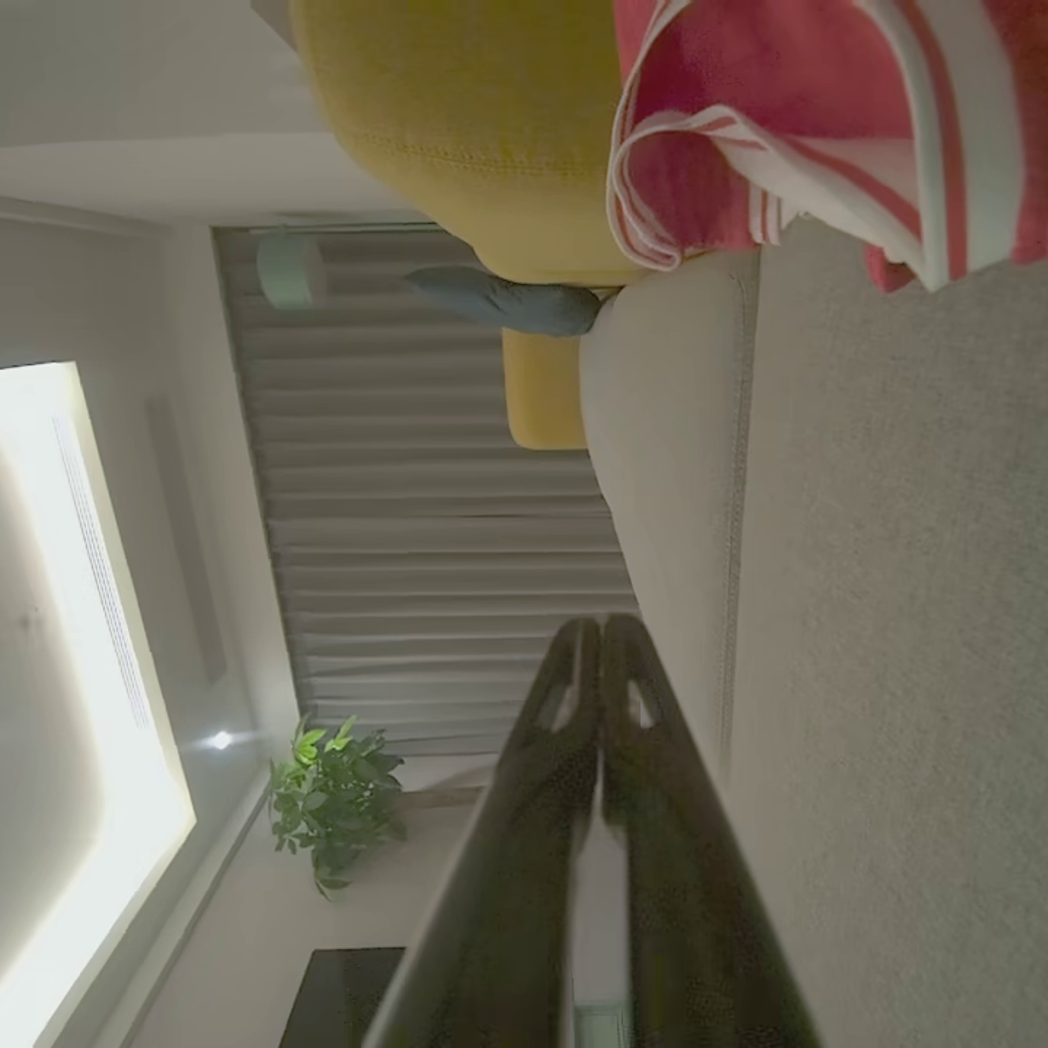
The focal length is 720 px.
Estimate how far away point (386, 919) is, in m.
3.243
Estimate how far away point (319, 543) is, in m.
3.974
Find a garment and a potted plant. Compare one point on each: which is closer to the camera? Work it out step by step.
Garment: at (984, 128), depth ≈ 12.3 cm
Potted plant: at (332, 783), depth ≈ 356.0 cm
Compare the depths: 12.3 < 356.0
Answer: garment
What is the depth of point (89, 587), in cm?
279.8
